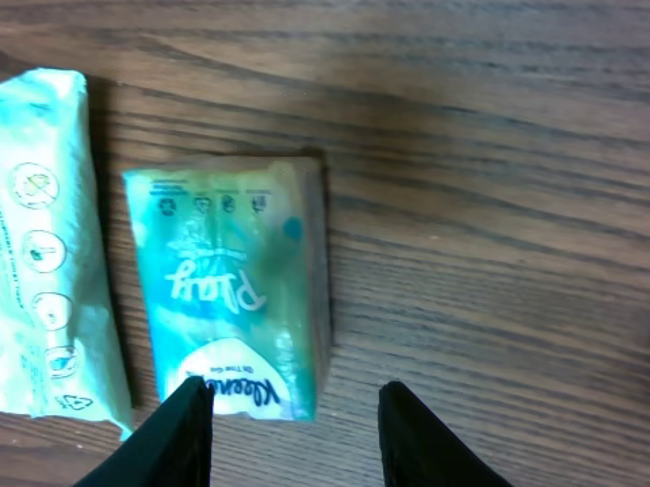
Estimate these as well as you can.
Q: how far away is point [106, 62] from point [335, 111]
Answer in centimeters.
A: 7.3 centimeters.
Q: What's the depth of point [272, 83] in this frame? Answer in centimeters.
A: 12.7 centimeters.
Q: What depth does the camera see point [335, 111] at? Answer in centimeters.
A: 12.7 centimeters.
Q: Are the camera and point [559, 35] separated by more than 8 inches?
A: No.
